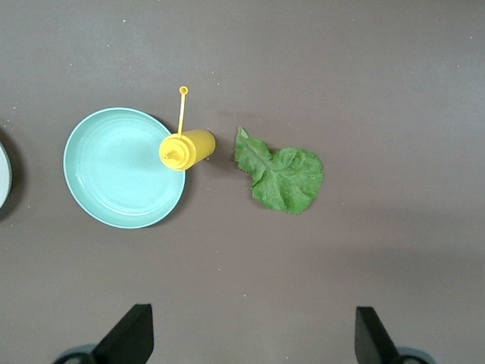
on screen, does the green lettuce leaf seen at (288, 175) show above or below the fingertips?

Above

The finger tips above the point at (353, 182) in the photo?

No

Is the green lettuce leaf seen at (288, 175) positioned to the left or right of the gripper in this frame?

Right

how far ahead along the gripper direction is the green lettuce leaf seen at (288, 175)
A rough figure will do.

16 inches

